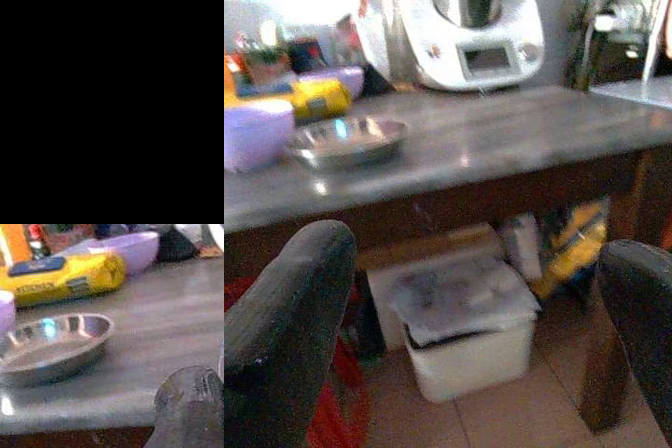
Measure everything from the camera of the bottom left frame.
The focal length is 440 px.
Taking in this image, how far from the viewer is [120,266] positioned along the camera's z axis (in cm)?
76.7

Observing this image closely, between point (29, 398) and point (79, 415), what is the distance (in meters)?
0.068

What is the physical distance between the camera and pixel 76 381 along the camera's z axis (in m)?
0.456

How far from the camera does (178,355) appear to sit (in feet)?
1.496

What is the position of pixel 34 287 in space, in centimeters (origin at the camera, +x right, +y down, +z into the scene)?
(-12.1, -7.6, 73.8)

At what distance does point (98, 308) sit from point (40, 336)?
0.473 feet

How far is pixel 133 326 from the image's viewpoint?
57.1 centimetres

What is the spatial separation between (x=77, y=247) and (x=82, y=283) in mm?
216

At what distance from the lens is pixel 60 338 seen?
21.97 inches

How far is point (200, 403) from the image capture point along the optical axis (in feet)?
0.249

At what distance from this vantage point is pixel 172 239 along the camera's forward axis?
88.9 centimetres

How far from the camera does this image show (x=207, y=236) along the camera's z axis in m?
0.925

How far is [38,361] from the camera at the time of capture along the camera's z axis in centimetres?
52.5

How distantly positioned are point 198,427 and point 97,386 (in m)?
0.369

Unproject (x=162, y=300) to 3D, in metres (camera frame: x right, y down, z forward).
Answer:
(0.075, -0.053, 0.659)

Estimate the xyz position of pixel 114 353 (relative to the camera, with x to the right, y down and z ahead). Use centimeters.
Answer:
(0.3, 2.0, 50.0)
